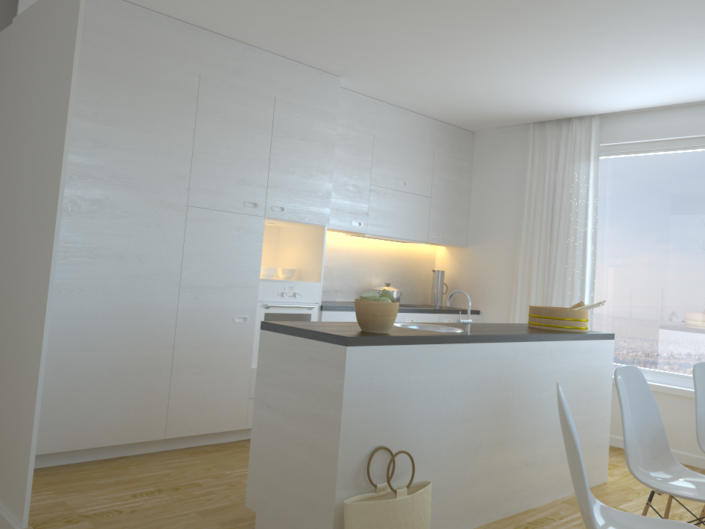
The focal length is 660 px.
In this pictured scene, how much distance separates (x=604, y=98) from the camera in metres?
5.03

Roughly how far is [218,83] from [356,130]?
4.80 ft

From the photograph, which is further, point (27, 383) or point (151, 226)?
point (151, 226)

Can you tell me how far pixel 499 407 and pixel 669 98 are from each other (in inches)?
116

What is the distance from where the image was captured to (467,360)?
10.7 ft

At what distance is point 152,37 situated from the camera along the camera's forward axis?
3.94 meters

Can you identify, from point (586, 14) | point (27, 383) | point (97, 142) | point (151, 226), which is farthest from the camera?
point (151, 226)

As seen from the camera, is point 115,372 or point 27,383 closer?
point 27,383

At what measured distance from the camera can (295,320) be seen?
4.83 meters

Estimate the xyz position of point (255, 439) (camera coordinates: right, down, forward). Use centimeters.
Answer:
(-45, 80, 309)

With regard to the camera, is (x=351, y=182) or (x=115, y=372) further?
(x=351, y=182)

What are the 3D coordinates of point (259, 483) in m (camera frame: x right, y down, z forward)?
(-0.42, 0.99, 3.05)

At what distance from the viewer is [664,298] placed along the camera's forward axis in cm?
521

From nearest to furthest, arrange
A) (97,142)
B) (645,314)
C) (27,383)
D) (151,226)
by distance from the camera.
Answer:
1. (27,383)
2. (97,142)
3. (151,226)
4. (645,314)

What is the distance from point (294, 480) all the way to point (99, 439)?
156cm

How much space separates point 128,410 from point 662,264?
4084 millimetres

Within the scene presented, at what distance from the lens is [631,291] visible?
540cm

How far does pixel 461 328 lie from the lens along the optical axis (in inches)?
146

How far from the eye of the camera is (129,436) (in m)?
3.98

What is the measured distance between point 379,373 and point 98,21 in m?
2.58

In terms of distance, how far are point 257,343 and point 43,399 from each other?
1426mm

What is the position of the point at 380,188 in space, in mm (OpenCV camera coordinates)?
(243, -650, 5637)

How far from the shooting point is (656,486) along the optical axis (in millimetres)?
2654
